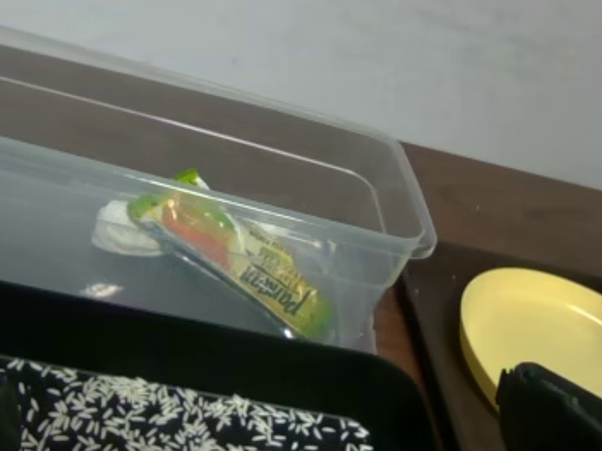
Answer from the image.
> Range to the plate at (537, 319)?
about 0.407 m
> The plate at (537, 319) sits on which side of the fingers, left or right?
right
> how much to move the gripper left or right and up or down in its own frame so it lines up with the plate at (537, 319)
right by 0.208 m, then down by 0.186 m
